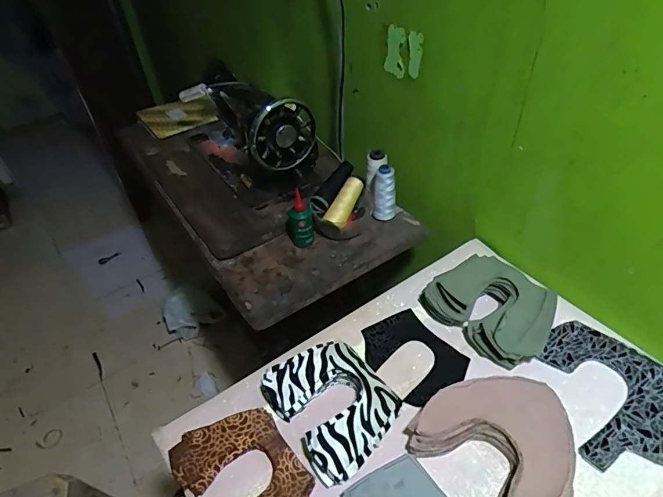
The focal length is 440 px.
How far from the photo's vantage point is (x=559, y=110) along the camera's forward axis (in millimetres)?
577

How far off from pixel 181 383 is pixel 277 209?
0.865m

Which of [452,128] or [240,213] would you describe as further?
[240,213]

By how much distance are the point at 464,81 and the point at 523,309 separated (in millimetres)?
361

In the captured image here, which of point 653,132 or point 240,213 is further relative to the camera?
point 240,213

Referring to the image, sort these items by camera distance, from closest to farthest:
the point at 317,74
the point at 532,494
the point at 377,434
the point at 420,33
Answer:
the point at 532,494 → the point at 377,434 → the point at 420,33 → the point at 317,74

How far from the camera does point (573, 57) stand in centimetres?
53.2

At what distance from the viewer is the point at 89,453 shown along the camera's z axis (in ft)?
4.348

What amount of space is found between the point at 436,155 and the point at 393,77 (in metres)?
0.164

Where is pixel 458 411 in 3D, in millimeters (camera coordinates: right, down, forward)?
(159, 204, 552)

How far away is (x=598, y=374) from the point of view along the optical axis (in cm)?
59.8

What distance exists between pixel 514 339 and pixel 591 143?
0.902ft

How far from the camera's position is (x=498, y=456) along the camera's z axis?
21.23 inches

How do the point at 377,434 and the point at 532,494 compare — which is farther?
the point at 377,434

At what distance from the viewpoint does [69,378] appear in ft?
4.875

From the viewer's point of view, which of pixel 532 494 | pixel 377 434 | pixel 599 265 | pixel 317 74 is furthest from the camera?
pixel 317 74

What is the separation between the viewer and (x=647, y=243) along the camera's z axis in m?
0.552

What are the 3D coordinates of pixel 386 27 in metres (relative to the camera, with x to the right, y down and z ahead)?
(0.100, -0.398, 0.792)

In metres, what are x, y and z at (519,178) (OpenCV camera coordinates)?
(0.288, -0.107, 0.672)

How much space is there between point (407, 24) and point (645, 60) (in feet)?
1.254

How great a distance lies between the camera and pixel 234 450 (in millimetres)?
553

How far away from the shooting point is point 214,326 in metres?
1.548

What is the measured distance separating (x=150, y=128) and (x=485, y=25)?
928mm
